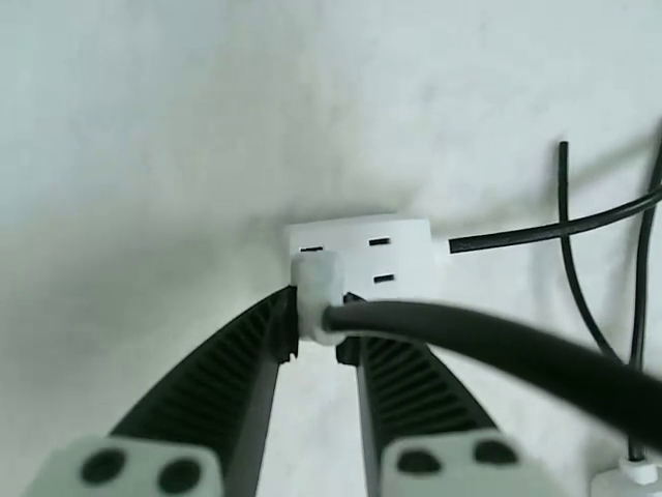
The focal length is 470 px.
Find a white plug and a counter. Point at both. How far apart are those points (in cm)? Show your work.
White plug: pixel (313, 291), depth ≈ 12.0 cm
Counter: pixel (155, 135), depth ≈ 15.8 cm
Difference across the image ≈ 7.5 cm
Depth difference = 15.8 - 12.0 = 3.8 cm
Distance = sqrt(difference across the image^2 + depth difference^2) = sqrt(7.5^2 + 3.8^2) = 8.4 cm
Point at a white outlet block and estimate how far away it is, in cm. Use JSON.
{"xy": [403, 260], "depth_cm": 14.7}
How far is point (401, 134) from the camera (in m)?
0.17
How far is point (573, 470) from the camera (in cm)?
17.3
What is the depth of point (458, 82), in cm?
17.3
